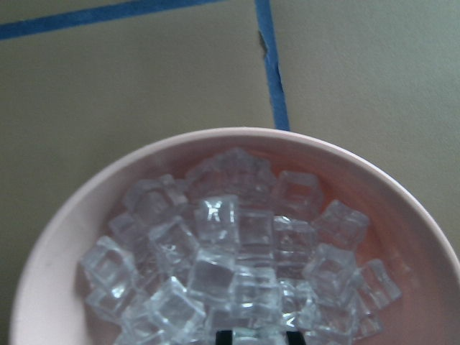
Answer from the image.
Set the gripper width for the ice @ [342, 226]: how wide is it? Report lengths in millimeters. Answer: about 27 millimeters
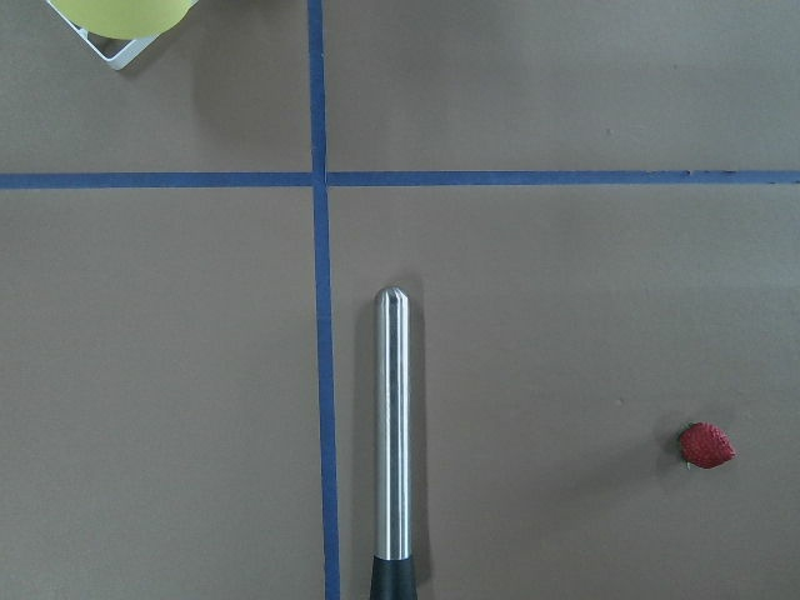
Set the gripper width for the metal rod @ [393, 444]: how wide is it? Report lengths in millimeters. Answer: about 20 millimeters
